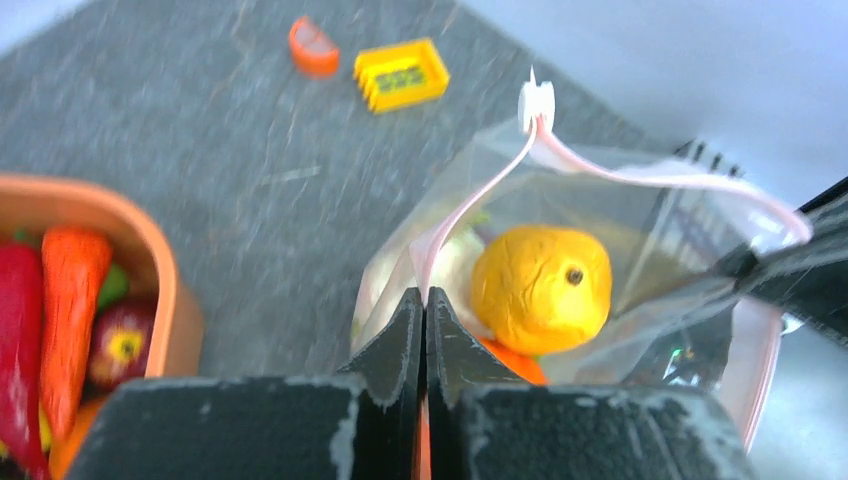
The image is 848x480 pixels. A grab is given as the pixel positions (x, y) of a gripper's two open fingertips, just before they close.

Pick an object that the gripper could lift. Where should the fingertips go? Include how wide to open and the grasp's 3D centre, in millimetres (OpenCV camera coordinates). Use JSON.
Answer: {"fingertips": [[390, 118], [396, 80]], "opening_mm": 58, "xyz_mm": [-46, -177, 538]}

